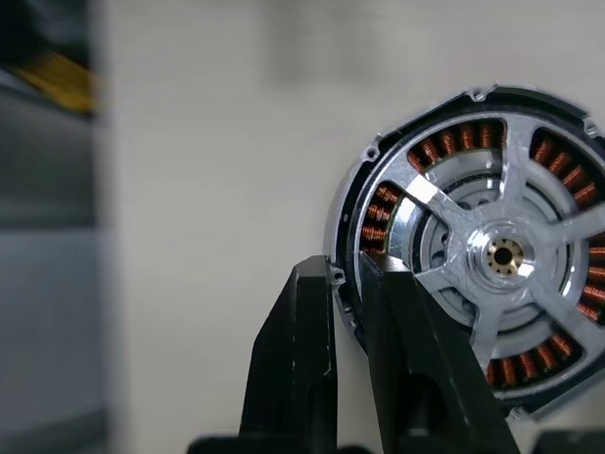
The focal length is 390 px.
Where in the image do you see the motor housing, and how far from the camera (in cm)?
[382, 200], 13.1 cm

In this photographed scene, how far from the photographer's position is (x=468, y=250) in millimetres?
123

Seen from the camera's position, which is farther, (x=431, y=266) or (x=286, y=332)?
(x=431, y=266)

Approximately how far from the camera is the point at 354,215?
0.419 ft

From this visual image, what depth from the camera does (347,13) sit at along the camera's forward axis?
0.17 m

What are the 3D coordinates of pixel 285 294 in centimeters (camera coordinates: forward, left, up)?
(8.2, 0.4, -1.4)

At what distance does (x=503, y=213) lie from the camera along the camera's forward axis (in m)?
0.12

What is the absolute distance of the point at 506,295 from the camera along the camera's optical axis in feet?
0.40

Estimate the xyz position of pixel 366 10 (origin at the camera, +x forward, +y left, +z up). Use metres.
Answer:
(0.172, -0.029, 0.097)

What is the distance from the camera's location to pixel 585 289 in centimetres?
12.6

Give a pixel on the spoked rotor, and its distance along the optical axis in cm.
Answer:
(501, 252), 12.4 cm

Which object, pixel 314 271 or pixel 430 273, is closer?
pixel 314 271

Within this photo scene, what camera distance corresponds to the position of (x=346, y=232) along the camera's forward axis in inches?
5.07

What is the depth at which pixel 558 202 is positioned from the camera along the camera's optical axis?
0.422 ft

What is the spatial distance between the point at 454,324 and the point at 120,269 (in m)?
0.13

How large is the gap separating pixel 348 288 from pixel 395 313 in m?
0.05

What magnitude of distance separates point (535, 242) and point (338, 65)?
105mm

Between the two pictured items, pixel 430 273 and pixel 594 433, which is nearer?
pixel 594 433
